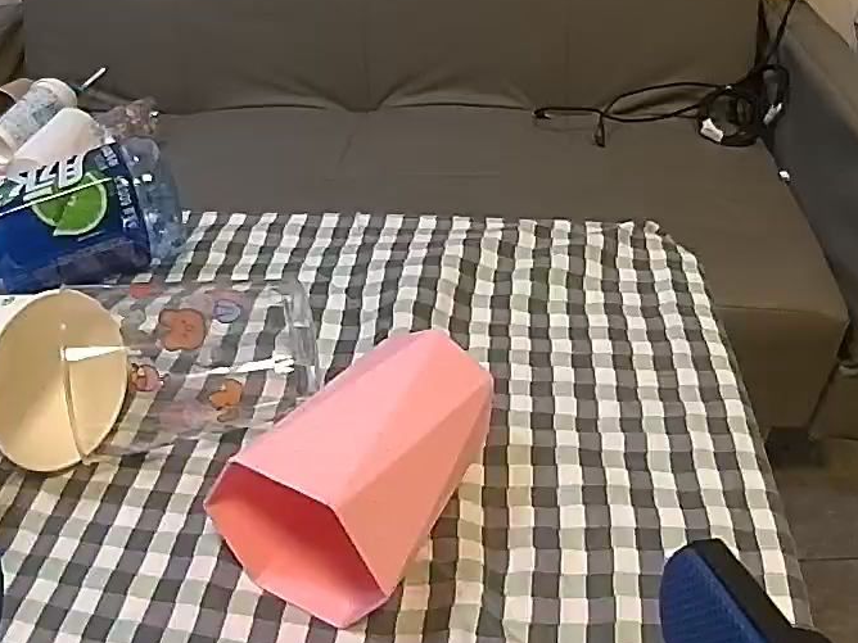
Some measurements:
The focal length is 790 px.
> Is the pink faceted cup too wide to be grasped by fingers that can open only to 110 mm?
nope
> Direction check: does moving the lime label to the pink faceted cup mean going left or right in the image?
right
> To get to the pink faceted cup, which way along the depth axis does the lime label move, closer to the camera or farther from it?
closer
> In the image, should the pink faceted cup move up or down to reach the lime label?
up
